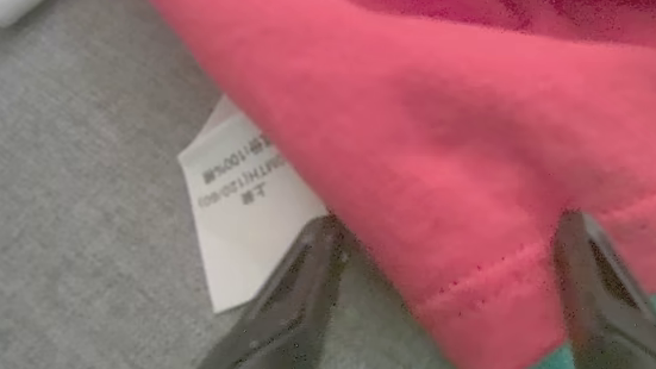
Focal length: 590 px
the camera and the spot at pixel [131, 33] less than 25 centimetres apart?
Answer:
Yes
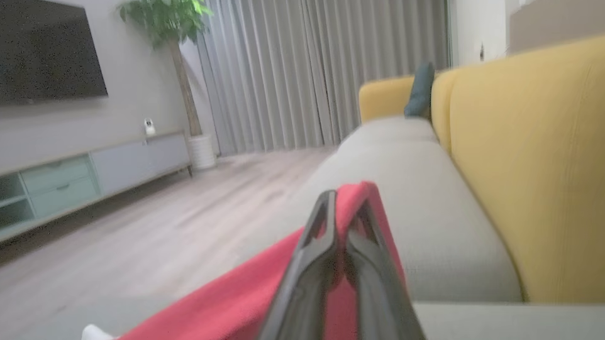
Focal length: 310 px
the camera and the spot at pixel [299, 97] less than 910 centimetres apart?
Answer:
Yes
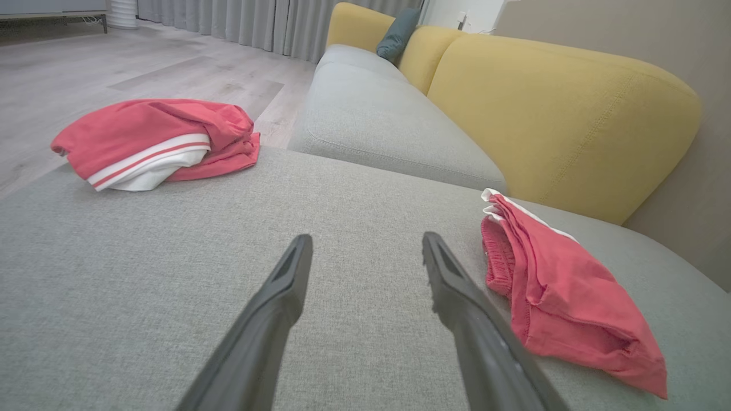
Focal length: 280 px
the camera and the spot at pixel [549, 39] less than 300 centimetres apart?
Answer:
Yes
